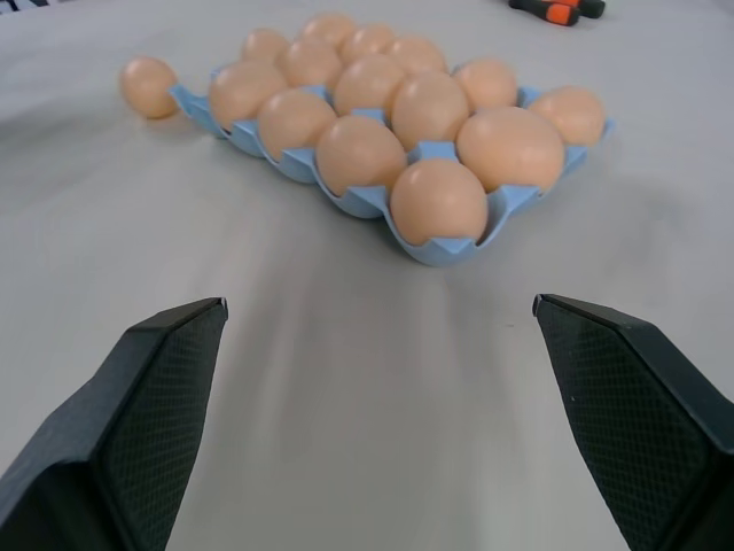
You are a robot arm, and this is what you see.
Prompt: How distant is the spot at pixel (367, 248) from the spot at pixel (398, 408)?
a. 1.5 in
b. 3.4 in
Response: b.

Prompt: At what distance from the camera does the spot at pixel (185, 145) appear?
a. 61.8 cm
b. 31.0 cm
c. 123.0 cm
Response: b.

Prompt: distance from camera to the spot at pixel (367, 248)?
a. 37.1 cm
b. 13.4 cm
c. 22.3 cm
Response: c.

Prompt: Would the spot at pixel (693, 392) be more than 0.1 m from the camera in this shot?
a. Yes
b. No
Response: b.

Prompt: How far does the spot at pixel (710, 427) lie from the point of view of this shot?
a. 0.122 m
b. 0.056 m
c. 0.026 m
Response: b.

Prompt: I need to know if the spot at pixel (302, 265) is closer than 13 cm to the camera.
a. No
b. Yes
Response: a.

